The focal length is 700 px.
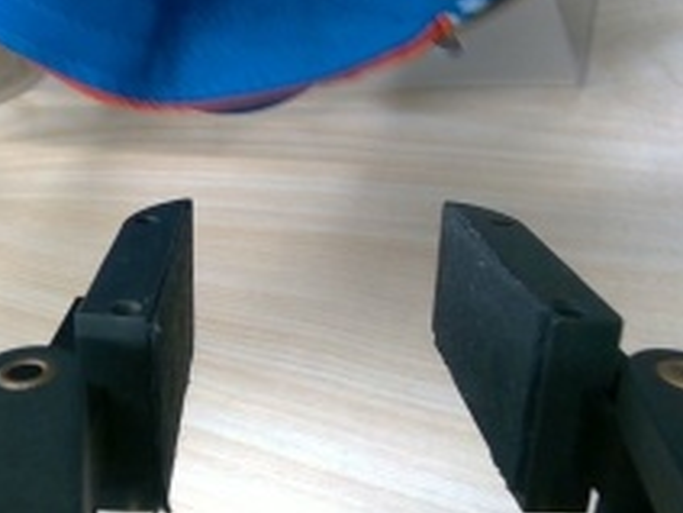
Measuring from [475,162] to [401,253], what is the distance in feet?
0.131

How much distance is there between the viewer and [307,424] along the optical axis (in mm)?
253

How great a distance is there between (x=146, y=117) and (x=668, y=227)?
0.219 m

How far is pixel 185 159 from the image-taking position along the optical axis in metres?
0.302

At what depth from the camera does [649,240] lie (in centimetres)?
21.7

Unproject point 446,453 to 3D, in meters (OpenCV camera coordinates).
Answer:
(0.032, 0.062, 0.231)

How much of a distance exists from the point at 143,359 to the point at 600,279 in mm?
179

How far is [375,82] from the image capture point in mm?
267

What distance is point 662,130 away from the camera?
0.221 meters

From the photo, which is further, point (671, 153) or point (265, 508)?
point (265, 508)

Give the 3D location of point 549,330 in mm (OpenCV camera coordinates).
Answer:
(21, 7, 74)

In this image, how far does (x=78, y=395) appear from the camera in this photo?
0.065 m

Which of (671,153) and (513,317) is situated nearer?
(513,317)

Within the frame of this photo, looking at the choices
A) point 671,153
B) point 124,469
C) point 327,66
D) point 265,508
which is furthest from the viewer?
point 265,508

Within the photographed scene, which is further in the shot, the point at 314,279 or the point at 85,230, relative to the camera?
the point at 85,230

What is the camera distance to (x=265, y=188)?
28.0 cm

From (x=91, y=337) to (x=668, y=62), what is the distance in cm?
21.0

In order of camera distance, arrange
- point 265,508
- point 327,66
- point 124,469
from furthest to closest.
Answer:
point 265,508 > point 327,66 > point 124,469

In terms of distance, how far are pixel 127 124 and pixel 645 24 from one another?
21.9cm

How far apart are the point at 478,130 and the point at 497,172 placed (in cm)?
1.7

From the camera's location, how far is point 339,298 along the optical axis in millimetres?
257

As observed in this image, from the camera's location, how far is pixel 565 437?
7.9cm

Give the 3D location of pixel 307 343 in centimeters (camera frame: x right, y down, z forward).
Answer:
(-1.3, 3.2, 25.9)
